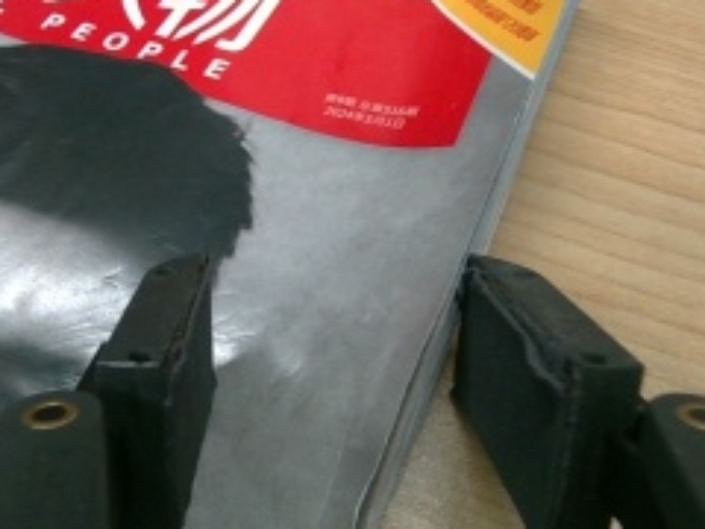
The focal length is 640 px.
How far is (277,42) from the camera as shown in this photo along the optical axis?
0.149 m

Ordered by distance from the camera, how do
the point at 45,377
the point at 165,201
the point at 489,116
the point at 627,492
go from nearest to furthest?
the point at 627,492 → the point at 45,377 → the point at 165,201 → the point at 489,116

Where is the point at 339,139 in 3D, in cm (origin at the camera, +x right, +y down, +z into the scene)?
(-0.3, -2.4, 12.5)

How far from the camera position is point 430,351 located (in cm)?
9.5

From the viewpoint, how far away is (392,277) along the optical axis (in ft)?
0.336

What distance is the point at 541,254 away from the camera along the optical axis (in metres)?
0.126

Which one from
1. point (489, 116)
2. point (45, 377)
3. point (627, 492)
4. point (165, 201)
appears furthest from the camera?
point (489, 116)

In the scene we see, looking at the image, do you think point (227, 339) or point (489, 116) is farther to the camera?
point (489, 116)

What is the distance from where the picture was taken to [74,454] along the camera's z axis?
0.186 feet

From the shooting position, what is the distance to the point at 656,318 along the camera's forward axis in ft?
0.391

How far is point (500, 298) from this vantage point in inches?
3.33

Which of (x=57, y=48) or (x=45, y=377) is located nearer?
(x=45, y=377)

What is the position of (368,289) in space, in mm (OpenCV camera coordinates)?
(2, 4, 102)

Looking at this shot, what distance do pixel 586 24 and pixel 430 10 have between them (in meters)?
0.038

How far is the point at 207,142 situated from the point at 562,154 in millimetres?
73

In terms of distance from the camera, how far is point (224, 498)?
0.280ft

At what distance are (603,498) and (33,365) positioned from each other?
78 mm

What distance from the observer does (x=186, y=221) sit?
0.363 feet

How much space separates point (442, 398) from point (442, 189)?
0.037m

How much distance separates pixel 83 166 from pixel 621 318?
0.342ft

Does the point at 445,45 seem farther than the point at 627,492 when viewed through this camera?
Yes

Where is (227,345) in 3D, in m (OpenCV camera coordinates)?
(-0.019, 0.012, 0.097)
